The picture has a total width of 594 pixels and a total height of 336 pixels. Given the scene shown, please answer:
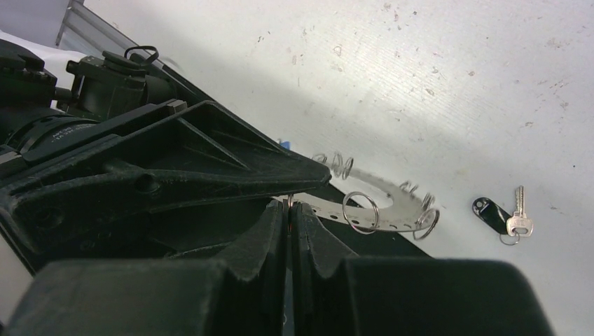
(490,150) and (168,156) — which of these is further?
(490,150)

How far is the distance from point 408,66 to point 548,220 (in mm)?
220

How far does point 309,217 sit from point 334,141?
28.4 cm

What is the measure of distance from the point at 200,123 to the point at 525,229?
0.344 meters

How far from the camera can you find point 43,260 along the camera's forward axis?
11.7 centimetres

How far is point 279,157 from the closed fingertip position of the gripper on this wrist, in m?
0.024

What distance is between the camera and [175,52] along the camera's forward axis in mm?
476

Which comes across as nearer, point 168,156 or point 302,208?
point 302,208

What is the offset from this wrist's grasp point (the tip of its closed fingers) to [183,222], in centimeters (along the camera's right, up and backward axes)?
(-5.4, -1.0, -0.7)

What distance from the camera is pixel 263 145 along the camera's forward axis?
16.0 centimetres

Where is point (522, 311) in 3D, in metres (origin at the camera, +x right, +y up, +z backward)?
(0.024, -0.015, -0.031)

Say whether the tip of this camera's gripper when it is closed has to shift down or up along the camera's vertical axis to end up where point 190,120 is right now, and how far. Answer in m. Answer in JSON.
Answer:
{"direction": "up", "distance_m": 0.043}

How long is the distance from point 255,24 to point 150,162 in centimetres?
34.1

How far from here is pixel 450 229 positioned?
346 millimetres

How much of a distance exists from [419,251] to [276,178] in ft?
0.942

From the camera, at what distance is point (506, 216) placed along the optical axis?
322 mm

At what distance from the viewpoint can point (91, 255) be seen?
0.436 feet

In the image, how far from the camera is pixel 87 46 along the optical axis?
0.544 metres

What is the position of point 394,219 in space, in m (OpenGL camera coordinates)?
(0.120, -0.063, -0.367)

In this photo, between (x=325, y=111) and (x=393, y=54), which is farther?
(x=325, y=111)

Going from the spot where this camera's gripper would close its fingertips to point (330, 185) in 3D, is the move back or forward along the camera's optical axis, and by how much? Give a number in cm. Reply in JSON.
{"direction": "forward", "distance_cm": 24.6}

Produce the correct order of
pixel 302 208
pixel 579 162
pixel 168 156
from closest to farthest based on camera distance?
1. pixel 302 208
2. pixel 168 156
3. pixel 579 162

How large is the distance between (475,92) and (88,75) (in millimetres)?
417

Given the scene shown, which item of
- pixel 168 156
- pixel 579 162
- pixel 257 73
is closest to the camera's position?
pixel 168 156

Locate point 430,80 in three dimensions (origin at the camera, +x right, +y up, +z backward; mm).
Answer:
(154, 99, -344)

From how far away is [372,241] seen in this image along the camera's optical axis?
0.379m

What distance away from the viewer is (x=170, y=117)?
0.149 meters
